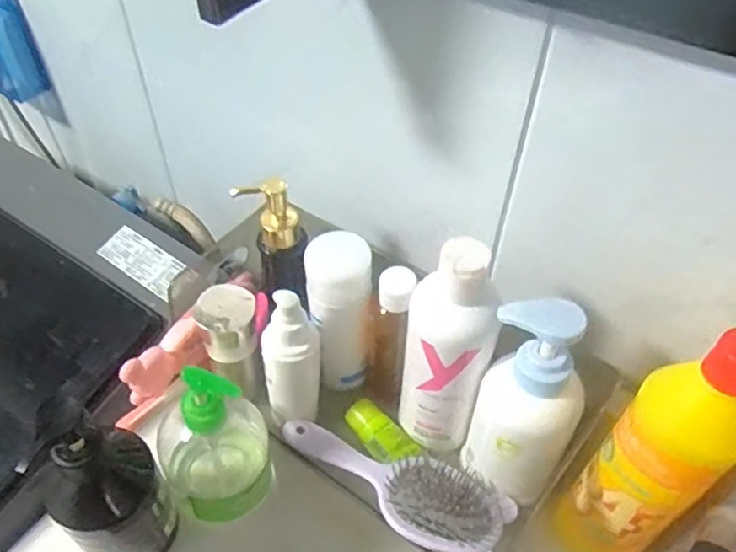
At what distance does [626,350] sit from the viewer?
463 millimetres

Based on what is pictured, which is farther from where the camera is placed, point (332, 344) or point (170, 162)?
point (170, 162)

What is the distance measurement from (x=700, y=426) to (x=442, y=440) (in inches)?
7.99

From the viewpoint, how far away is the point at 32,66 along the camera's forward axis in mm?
766

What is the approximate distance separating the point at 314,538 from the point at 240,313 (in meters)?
0.22

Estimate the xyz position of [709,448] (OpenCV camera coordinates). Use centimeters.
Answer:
(17.8, 9.3, 35.3)

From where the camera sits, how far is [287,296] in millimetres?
445

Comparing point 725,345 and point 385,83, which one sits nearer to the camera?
point 725,345

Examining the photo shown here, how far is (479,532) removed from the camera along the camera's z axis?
0.45 m

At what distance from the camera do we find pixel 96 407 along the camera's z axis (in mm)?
502

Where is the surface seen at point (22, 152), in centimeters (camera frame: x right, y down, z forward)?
(-54.0, -19.2, 97.2)

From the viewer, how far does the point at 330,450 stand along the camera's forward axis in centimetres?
49.3

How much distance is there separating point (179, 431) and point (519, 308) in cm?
30.1

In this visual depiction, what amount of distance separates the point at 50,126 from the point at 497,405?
2.334 ft

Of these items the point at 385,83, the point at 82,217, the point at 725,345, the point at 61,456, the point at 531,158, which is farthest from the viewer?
the point at 82,217

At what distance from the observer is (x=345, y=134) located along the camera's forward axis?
2.349 feet

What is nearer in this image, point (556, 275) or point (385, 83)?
point (556, 275)

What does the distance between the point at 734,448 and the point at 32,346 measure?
51.5 centimetres

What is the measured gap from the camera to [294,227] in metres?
0.50

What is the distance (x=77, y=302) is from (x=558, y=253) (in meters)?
0.40

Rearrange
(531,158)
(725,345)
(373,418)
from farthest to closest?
1. (373,418)
2. (531,158)
3. (725,345)

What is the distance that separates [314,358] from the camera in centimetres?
48.9

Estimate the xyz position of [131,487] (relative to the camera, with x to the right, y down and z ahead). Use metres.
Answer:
(-0.158, 0.142, 0.402)
